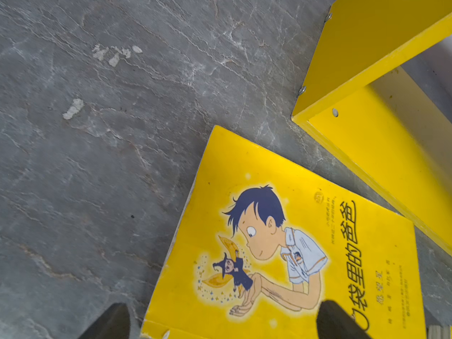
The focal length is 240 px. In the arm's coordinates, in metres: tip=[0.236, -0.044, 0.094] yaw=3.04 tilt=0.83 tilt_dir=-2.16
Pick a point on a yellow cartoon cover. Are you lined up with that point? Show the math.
Yellow cartoon cover: at (280, 243)
Spot straight below the gripper: (166, 290)
Offset right in the picture ≈ 0.085 m
Offset up in the picture ≈ 0.028 m
Picture right, in the arm's axes = (cos(yaw), sin(yaw)) = (cos(3.04), sin(3.04)) = (-0.995, 0.101)
Picture up, in the arm's axes = (-sin(yaw), cos(yaw)) = (-0.101, -0.995)
Move = offset right · picture right + offset up · picture up = 0.085 · (-0.995, 0.101) + 0.028 · (-0.101, -0.995) = (-0.087, -0.019) m
New position = tip + move = (0.236, -0.044) + (-0.087, -0.019) = (0.149, -0.063) m
Distance to move = √((-0.087)² + (-0.019)²) = 0.089 m
Lined up (within 0.02 m)? 0.089 ≥ 0.02, so no
